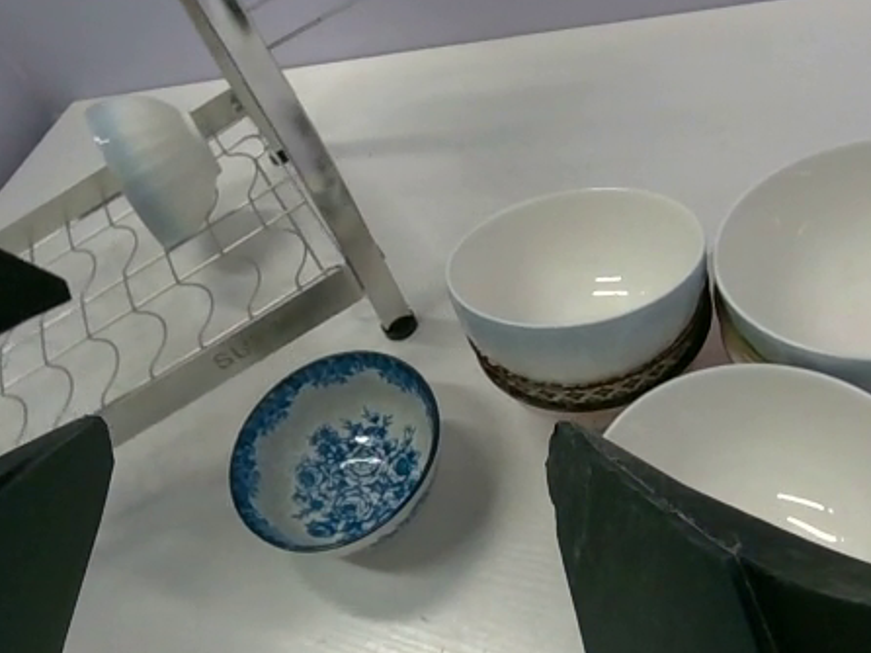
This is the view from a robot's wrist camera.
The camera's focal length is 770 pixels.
Prompt: Robot, how far forward along the approach axis is the small white bowl at (836, 257) from your fingertips? Answer in metres.
Response: 0.164

Prompt: Looking at the gripper, is the small white bowl at (836, 257) off to its left or its right?
Response: right

